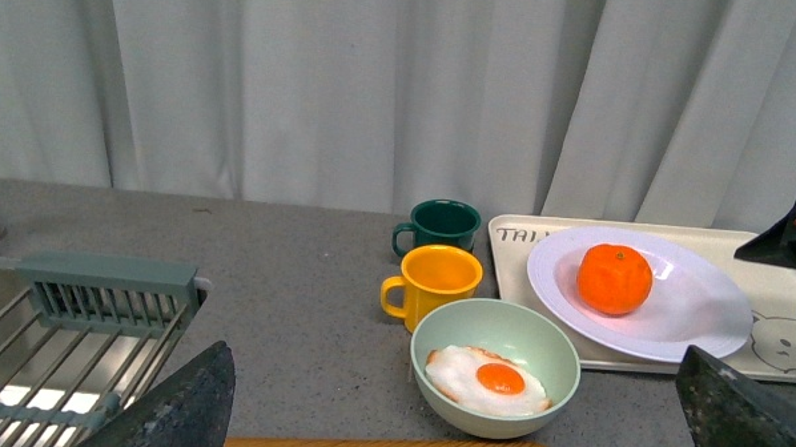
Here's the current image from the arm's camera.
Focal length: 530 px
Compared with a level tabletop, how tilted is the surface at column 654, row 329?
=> 3°
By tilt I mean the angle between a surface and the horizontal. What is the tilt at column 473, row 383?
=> 3°
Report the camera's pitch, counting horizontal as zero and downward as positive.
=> 29°
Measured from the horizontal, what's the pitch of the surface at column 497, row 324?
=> 65°
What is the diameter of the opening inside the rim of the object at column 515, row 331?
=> 127 millimeters
